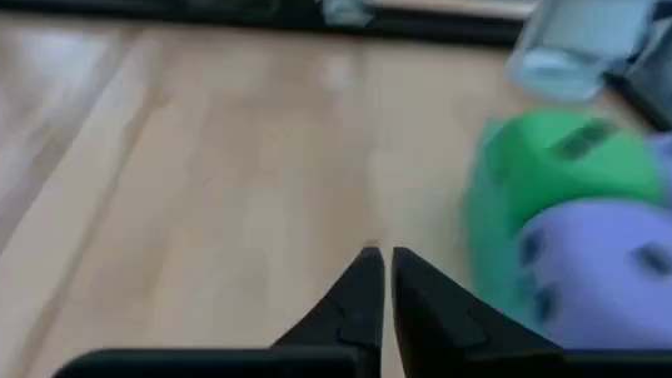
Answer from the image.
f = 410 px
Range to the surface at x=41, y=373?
0.201 metres
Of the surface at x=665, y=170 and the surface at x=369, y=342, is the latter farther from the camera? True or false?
False
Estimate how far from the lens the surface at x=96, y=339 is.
0.216 metres
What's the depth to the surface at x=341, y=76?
0.441 metres
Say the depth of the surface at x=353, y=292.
0.077 metres
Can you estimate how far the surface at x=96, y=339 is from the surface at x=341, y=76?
0.330 metres
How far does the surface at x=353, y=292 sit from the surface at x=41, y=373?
0.207 metres
